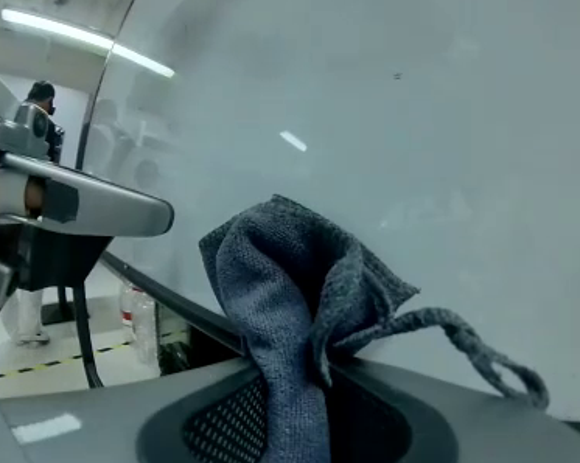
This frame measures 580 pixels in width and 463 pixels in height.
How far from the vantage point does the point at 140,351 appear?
41.79 inches

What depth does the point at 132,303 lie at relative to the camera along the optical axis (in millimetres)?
1068

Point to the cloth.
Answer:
(286, 319)

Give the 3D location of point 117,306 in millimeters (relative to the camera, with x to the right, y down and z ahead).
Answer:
(-1058, 444, 1228)

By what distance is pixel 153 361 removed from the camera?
102.7 centimetres

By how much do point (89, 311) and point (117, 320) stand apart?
24.7cm

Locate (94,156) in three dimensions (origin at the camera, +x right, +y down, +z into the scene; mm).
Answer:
(-497, -196, 496)

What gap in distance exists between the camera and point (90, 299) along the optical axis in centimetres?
132.5

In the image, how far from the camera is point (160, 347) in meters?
0.985

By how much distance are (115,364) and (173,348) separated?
0.434 m

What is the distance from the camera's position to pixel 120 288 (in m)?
1.122

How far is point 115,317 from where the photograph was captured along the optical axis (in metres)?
1.224

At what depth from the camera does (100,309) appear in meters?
1.268
